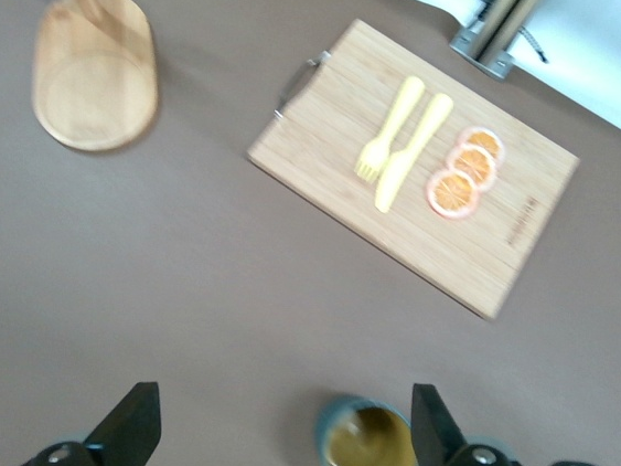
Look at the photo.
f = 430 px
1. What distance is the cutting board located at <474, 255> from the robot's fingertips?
37.6 centimeters
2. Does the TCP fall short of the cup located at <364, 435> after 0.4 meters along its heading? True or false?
False
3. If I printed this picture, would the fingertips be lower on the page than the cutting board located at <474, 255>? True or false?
True
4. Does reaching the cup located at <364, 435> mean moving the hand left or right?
Right
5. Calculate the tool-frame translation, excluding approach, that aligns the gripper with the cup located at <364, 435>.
Right by 6.2 centimeters, down by 15.1 centimeters
